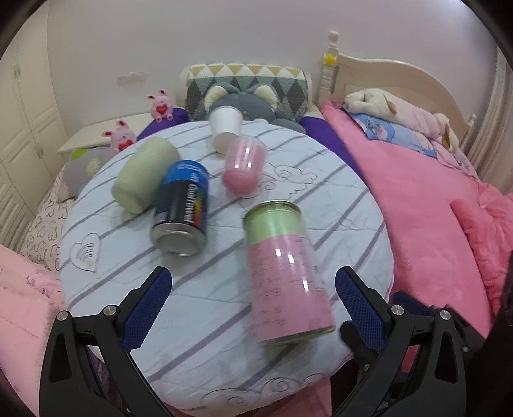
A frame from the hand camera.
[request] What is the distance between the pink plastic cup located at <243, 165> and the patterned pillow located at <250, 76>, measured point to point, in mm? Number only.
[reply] 897
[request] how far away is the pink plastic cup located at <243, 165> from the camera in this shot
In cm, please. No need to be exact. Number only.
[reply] 26
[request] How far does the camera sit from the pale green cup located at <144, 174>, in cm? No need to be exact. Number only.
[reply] 23
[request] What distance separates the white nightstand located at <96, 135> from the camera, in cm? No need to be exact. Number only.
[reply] 99
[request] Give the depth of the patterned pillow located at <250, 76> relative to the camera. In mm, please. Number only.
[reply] 878
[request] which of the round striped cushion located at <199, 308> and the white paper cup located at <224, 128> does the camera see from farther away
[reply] white paper cup
